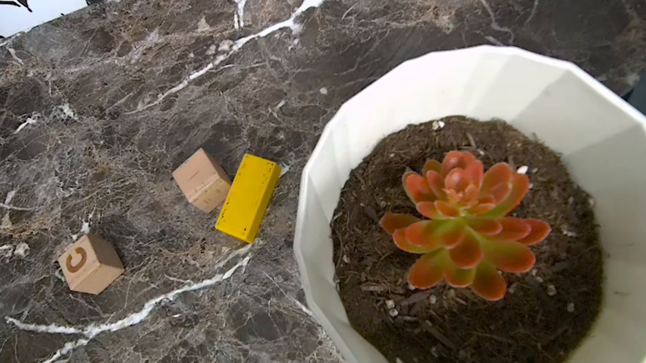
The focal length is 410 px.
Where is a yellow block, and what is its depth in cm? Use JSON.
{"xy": [255, 179], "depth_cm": 31.0}
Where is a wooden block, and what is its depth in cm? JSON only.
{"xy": [91, 266], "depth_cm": 30.8}
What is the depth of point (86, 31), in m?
0.425
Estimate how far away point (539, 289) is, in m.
0.178
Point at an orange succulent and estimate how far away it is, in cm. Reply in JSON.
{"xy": [468, 240], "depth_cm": 17.1}
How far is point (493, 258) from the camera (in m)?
0.172
